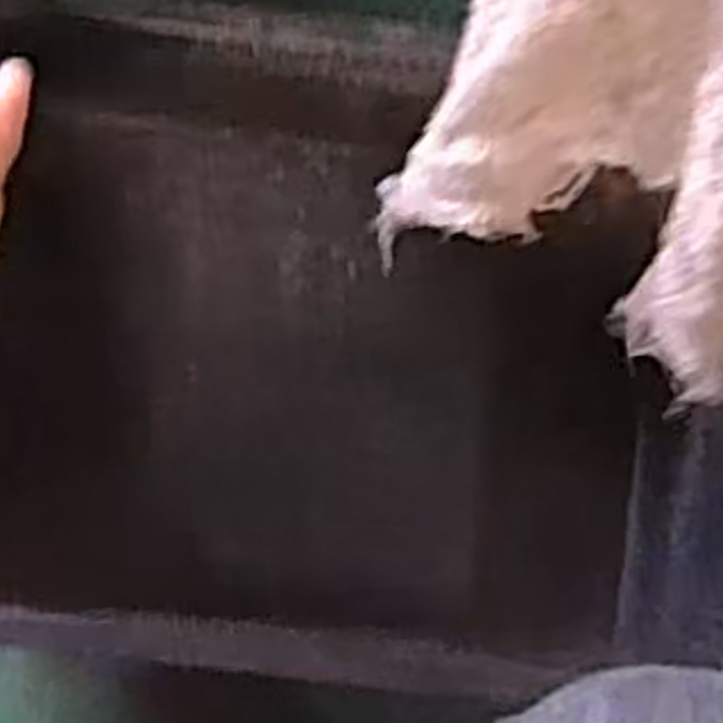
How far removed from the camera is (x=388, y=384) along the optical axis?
0.63 meters

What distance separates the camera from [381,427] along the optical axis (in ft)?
2.07

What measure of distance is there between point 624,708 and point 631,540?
33.7 cm

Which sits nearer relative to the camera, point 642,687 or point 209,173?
point 642,687

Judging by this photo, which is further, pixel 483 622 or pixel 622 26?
pixel 483 622

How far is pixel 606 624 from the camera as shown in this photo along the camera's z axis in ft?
2.05

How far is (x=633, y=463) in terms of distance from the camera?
2.077 feet

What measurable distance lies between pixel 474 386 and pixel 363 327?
0.06 m

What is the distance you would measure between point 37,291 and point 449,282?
0.19 meters

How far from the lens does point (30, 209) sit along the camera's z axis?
59.3cm

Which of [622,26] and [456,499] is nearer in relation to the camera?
[622,26]

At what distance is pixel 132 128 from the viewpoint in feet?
1.99

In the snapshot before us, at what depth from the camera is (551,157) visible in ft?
1.33

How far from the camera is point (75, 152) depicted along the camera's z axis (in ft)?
1.96

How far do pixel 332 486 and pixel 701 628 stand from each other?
0.18 m

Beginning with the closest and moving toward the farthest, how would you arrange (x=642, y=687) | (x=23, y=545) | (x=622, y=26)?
(x=642, y=687)
(x=622, y=26)
(x=23, y=545)

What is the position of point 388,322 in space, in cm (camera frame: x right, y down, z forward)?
(1.2, -1.7, 63.0)

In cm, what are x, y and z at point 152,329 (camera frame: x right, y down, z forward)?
(-9.6, -1.5, 61.5)

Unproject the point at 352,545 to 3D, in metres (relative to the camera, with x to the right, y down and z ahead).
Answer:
(-0.004, 0.087, 0.628)

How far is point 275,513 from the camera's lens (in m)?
0.62

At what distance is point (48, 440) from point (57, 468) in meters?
0.01

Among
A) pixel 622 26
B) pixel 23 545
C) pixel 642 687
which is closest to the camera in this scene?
pixel 642 687

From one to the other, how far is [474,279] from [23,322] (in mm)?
206
